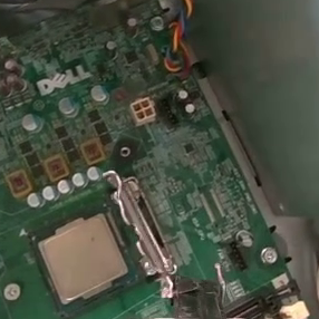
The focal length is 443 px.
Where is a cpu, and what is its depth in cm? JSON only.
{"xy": [81, 259], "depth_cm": 20.1}
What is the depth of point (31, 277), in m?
0.204
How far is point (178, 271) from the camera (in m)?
0.212
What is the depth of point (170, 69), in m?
0.231
